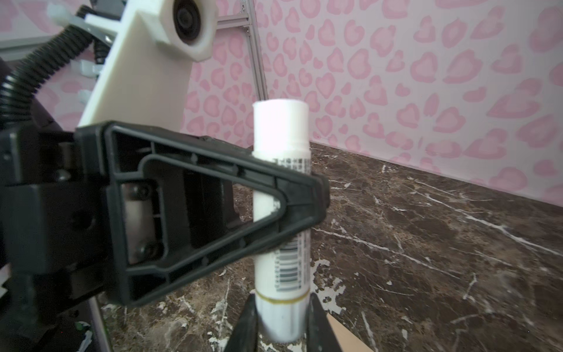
Gripper needs clearance from the marble @ (437, 254). Right or left?
Options: right | left
left
Determine if the white glue stick @ (282, 273) sits right or left of the marble @ (437, 254) in the picture.
Options: left | right
left
From the camera's point of view, does the white glue stick @ (282, 273) need to move closer or farther to get to the marble @ (437, 254)?
Options: closer | farther
farther
